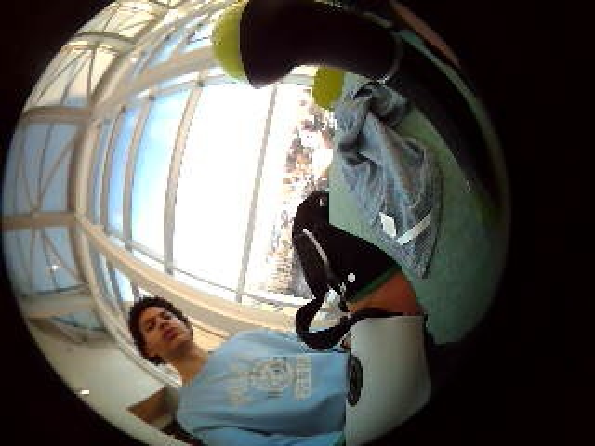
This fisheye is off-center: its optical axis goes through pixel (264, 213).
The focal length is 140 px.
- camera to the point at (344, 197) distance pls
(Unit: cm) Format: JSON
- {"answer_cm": 44.9}
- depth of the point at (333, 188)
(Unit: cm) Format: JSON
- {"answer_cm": 58.2}
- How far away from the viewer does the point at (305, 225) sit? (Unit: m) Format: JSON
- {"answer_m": 0.901}
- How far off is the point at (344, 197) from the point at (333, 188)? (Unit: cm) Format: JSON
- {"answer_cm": 14.7}
